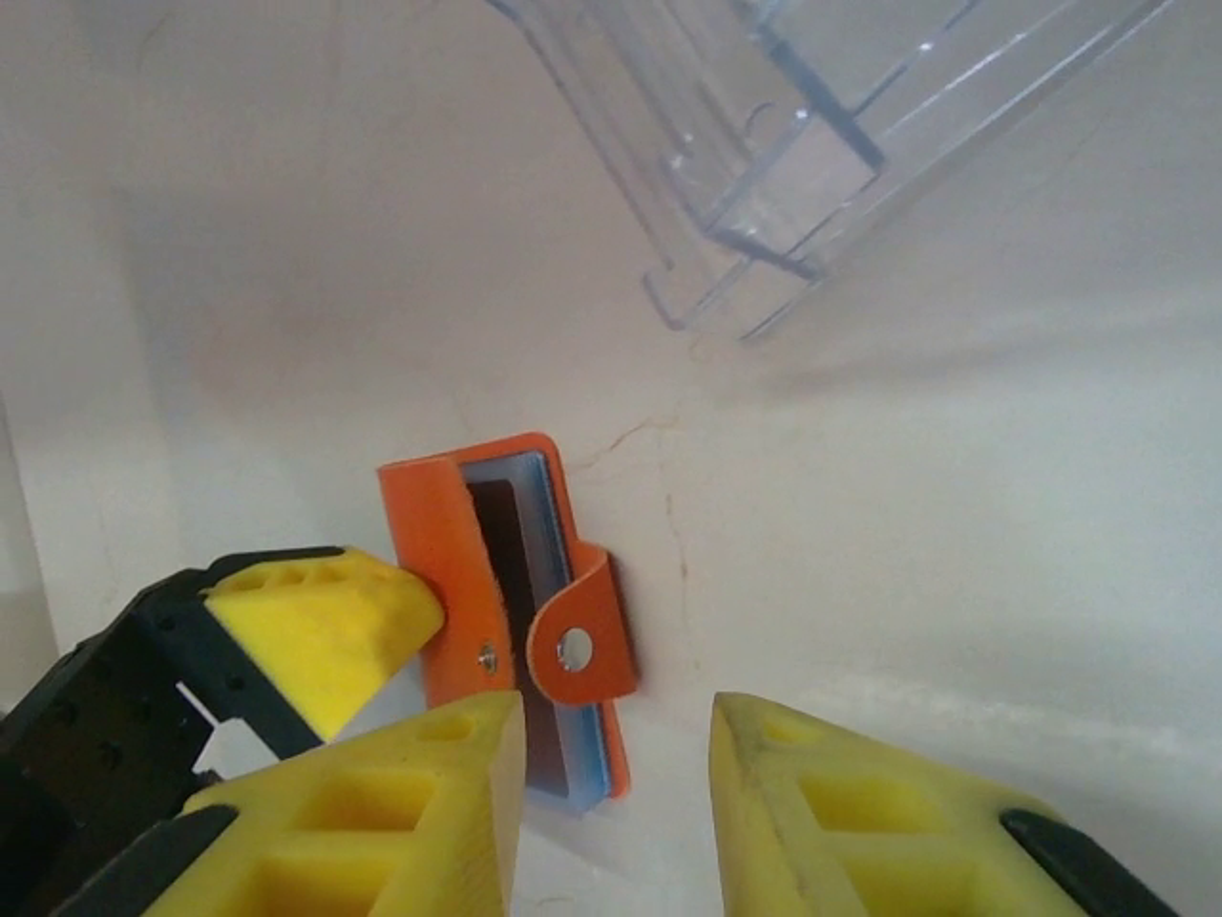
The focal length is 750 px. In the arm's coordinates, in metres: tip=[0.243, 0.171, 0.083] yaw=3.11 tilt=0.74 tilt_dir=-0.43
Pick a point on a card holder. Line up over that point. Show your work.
Card holder: pixel (451, 554)
Spot straight below the gripper: (853, 573)
Error right in the image ~ -0.111 m
Error up in the image ~ -0.019 m, ignoring height (the point only appears above the landing spot because of the viewpoint)
Image right, in the arm's axes = (cos(yaw), sin(yaw)) = (cos(3.11), sin(3.11)) = (-1.000, 0.032)
Image up, in the arm's axes = (-sin(yaw), cos(yaw)) = (-0.032, -1.000)
Move = error right * image right + error up * image up = -0.111 * (-1.000, 0.032) + (-0.019) * (-0.032, -1.000) = (0.112, 0.015) m
Goal = tip + move = (0.243, 0.171) + (0.112, 0.015) = (0.355, 0.186) m
Distance to move = sqrt(0.112**2 + 0.015**2) = 0.113 m
Already lined up (within 0.02 m)? 0.113 >= 0.02, so no
